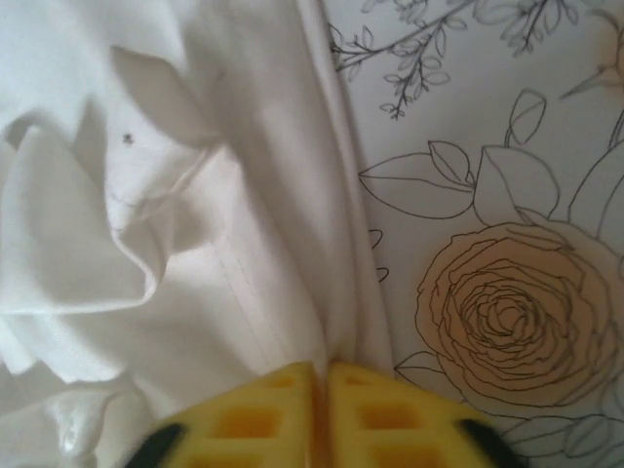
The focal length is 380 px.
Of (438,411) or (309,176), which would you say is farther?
(309,176)

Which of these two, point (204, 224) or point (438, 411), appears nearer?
point (438, 411)

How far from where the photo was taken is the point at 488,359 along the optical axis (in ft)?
0.262

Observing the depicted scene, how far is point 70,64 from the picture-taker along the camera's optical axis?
0.407ft

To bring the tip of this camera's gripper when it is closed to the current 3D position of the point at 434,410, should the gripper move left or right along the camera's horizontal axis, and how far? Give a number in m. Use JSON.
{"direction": "right", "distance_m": 0.020}

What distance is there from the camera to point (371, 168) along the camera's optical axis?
0.087m

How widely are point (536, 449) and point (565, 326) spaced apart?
0.088 ft

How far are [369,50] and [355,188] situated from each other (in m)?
0.031

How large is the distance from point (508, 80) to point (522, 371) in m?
0.058

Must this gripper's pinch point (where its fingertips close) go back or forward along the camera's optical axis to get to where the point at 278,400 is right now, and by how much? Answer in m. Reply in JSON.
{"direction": "back", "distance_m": 0.022}

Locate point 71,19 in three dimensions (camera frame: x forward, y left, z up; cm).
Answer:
(12.1, 7.8, 6.9)

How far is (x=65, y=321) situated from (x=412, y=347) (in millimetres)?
88

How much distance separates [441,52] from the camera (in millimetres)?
79

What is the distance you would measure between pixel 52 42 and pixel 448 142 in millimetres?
133

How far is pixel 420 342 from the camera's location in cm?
8.6

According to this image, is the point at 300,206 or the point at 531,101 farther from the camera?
the point at 300,206

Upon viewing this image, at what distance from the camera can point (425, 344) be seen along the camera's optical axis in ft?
0.281

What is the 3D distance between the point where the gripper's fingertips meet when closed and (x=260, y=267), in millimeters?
31

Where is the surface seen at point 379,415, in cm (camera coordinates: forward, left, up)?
(7.2, -1.2, -3.5)

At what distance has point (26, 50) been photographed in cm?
13.2

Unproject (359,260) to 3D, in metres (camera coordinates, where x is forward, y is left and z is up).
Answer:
(0.090, -0.010, -0.006)

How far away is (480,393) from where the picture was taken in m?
0.081

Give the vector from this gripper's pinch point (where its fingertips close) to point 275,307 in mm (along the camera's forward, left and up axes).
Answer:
(1, 11, 17)

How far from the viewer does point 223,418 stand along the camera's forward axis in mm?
66

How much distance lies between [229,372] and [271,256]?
35 millimetres
